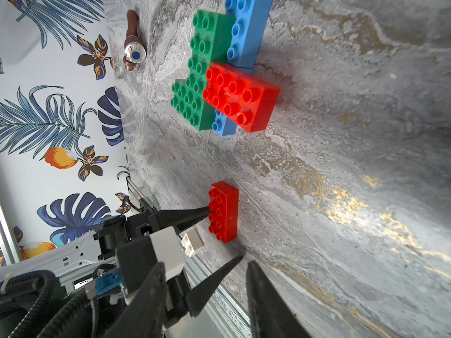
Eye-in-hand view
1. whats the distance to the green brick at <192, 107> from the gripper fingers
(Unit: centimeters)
14.6 cm
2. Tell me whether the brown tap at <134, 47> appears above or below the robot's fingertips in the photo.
Above
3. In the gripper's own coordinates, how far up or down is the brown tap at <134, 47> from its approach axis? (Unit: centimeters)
Up by 11.4 cm
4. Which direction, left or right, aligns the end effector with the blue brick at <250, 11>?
Right
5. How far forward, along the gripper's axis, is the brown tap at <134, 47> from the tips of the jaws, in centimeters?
34.2 cm
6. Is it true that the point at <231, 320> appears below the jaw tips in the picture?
Yes
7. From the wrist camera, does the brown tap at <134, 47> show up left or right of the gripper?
Left
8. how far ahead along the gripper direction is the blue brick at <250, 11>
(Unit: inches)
4.5 in
